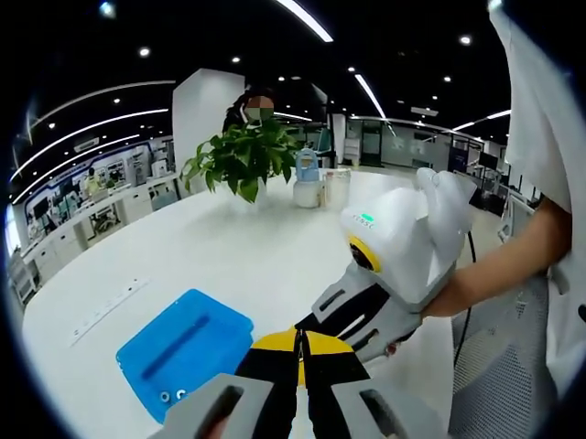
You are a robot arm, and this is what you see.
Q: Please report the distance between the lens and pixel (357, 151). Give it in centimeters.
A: 532.4
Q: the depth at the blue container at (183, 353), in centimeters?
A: 19.5
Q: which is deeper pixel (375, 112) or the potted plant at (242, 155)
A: pixel (375, 112)
